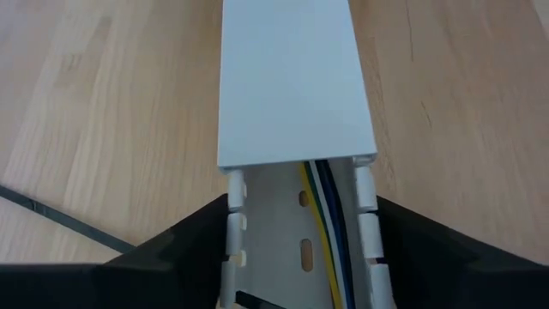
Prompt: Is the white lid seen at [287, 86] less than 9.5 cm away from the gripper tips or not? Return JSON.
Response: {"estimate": true}

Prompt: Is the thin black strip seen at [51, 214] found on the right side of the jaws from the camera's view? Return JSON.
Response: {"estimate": false}

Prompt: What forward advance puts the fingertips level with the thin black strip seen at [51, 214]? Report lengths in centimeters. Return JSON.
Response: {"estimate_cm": 2.9}

